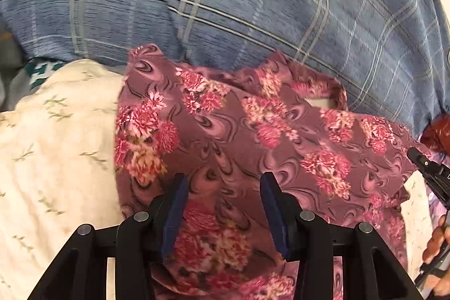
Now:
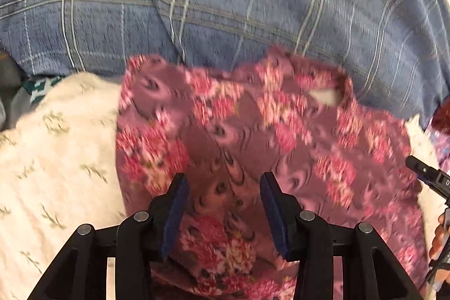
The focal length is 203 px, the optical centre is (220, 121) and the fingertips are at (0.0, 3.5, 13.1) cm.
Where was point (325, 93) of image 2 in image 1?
[319, 100]
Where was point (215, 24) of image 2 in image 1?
[222, 26]
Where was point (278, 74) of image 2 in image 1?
[277, 79]
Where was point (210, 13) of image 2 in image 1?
[218, 14]
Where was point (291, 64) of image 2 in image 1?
[289, 71]
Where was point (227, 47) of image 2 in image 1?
[230, 49]
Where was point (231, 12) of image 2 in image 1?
[238, 15]
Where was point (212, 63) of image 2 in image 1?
[214, 63]
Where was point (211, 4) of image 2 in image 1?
[220, 5]
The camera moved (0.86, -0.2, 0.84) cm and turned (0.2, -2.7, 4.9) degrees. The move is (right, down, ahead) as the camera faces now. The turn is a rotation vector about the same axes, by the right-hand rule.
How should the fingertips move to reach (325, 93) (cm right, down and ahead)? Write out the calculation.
Same point in image 1: (319, 100)
Lens distortion: too large to triangulate
Estimated depth ≈ 23.9 cm
Right of the camera ≈ 13.8 cm
Down from the camera ≈ -3.7 cm
Offset = (right, down, depth) − fingertips = (13.8, -3.7, 23.9) − (0.0, 3.5, 13.1) = (13.8, -7.2, 10.8) cm
Between the fingers? no
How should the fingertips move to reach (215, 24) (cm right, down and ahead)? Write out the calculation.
Same point in image 1: (222, 26)
Lens distortion: small
Corrected for the turn = (222, 26) rotated by (-0.2, 2.7, -4.9) degrees = (223, 27)
Parallax in x = 223 − 215 = 8 px, too small to triangulate
Estimated depth ≈ 20.6 cm
Right of the camera ≈ -0.5 cm
Down from the camera ≈ -10.7 cm
Offset = (right, down, depth) − fingertips = (-0.5, -10.7, 20.6) − (0.0, 3.5, 13.1) = (-0.5, -14.2, 7.5) cm
Between the fingers? no
